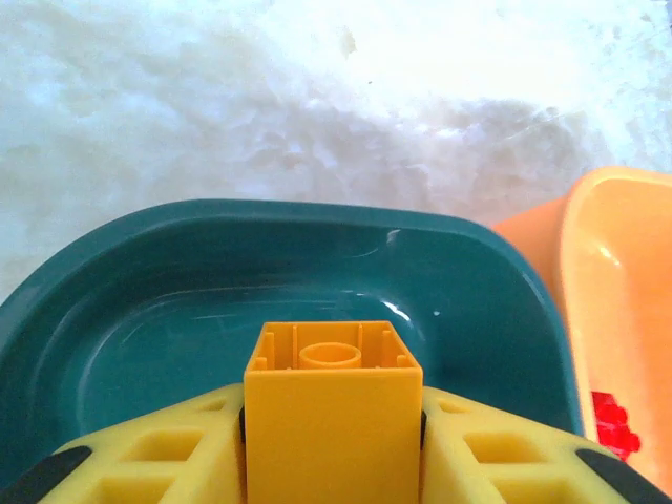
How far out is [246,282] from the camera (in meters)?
0.153

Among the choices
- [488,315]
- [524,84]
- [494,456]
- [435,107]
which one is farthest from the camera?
[524,84]

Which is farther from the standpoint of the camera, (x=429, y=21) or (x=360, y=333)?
(x=429, y=21)

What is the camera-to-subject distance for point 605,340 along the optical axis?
24.9 centimetres

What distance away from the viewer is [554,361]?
5.32 inches

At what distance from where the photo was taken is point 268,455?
0.074 m

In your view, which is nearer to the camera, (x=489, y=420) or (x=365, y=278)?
(x=489, y=420)

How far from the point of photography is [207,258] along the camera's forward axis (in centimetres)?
12.4

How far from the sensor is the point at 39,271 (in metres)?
0.080

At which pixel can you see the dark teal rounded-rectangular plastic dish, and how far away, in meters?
(158, 315), 0.142 meters

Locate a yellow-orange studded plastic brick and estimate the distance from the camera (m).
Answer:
(333,420), 0.074 m

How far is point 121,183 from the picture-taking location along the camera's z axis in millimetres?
147

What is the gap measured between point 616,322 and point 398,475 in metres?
0.247

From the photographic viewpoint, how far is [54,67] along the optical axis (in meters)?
0.143

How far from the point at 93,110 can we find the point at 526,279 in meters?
0.160

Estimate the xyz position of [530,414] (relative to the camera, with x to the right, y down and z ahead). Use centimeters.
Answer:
(6.9, 5.4, 14.1)

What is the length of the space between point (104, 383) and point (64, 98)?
9.9cm

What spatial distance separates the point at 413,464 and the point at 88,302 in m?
0.097

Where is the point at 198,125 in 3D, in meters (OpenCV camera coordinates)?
(-0.052, -0.052, 0.163)
